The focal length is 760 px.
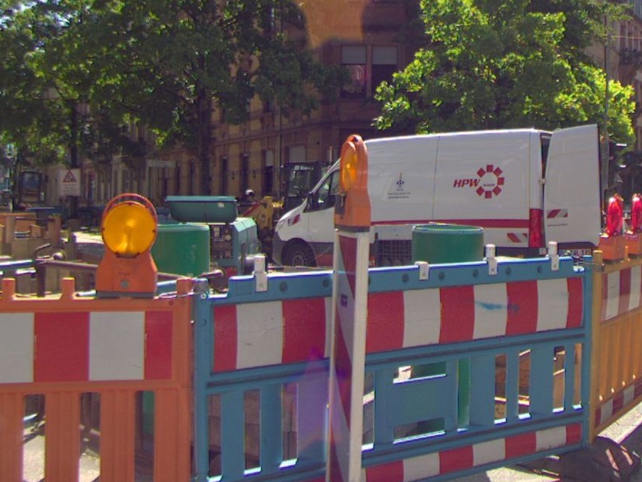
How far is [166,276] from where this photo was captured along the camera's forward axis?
301 cm

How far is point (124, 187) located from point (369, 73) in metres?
33.3

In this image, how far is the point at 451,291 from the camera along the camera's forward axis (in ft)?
11.9

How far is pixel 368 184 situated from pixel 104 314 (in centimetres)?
568

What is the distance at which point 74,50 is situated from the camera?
2520 centimetres

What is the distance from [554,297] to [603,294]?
346 mm

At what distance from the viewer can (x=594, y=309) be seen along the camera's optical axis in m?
4.10

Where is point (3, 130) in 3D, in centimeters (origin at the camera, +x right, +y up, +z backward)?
(-1976, 672, -4783)

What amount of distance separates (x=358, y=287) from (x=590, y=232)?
8.62 m

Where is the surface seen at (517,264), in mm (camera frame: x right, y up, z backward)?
(1898, -213, -7225)

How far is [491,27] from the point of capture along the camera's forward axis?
20017mm

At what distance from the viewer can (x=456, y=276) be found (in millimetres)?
3568

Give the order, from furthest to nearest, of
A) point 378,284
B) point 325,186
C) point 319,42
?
point 319,42 → point 325,186 → point 378,284

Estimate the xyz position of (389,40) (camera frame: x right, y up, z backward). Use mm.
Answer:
(2761, 7648, -29414)

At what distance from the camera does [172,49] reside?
24.1 meters

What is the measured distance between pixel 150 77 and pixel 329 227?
17.8m

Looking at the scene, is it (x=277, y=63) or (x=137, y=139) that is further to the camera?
(x=137, y=139)

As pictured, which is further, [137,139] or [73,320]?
[137,139]

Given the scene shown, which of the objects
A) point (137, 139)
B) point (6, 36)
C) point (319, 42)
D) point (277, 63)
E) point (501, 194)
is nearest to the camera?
point (501, 194)

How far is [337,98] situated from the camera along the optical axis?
88.3ft

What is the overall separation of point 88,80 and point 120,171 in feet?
99.2

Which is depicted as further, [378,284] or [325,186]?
[325,186]

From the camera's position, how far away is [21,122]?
1672 inches
